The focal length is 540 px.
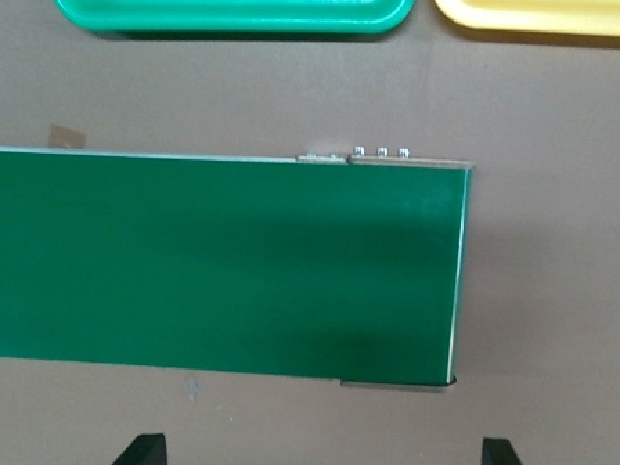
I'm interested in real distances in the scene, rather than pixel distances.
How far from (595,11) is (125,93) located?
0.344 meters

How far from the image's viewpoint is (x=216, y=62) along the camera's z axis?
0.412m

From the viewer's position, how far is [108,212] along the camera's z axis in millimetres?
372

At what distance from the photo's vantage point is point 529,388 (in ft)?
1.389

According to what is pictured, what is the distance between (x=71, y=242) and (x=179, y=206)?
82 millimetres

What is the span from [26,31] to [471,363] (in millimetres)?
430

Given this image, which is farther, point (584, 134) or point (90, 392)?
point (90, 392)

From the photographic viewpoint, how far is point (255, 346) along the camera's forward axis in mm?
376

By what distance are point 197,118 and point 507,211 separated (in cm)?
24.7

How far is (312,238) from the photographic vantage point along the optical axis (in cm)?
35.5

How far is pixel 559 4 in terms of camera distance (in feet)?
1.184

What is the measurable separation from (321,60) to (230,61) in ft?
0.223

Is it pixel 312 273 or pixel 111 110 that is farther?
pixel 111 110

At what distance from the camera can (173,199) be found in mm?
363

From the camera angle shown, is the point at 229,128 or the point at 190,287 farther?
the point at 229,128

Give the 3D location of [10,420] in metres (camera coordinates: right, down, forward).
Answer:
(-0.269, 0.170, 0.502)

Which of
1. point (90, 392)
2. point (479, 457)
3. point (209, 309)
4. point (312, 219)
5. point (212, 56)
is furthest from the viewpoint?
point (90, 392)

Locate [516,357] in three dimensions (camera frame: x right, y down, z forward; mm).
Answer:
(169, 103, 420)

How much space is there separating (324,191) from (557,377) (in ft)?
0.828

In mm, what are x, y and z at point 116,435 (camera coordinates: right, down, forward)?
(-172, 182, 490)

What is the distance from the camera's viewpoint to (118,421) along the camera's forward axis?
1.597ft

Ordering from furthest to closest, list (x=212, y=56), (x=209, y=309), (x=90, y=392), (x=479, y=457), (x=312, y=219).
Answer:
1. (x=90, y=392)
2. (x=479, y=457)
3. (x=212, y=56)
4. (x=209, y=309)
5. (x=312, y=219)

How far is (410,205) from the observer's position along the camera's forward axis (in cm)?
34.3
